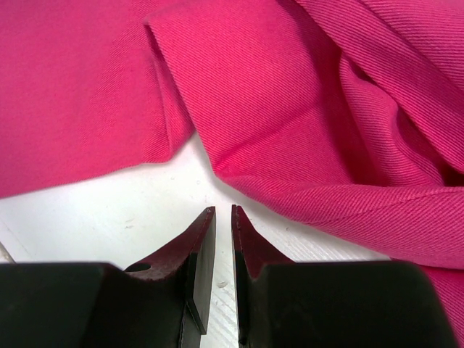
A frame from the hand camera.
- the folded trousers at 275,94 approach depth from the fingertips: 3 inches
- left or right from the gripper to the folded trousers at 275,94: right
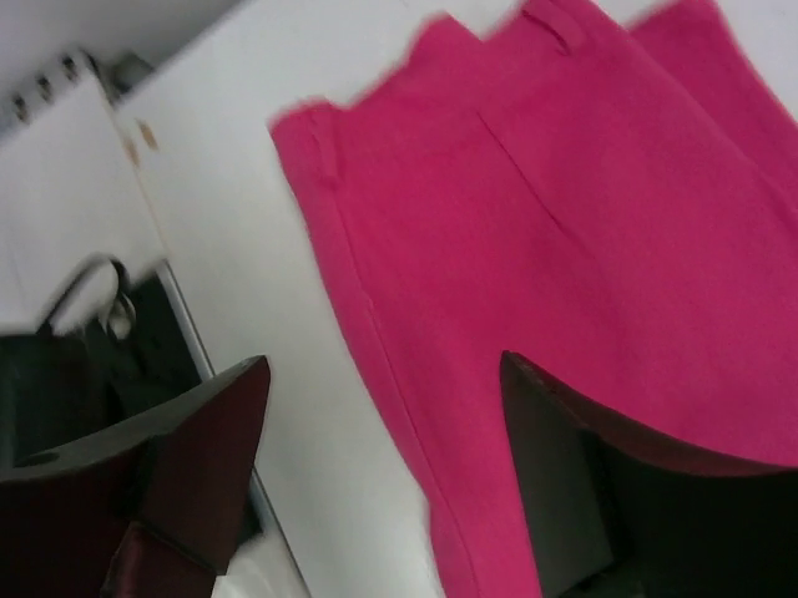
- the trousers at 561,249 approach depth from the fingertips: 5 inches
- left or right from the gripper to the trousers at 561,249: right
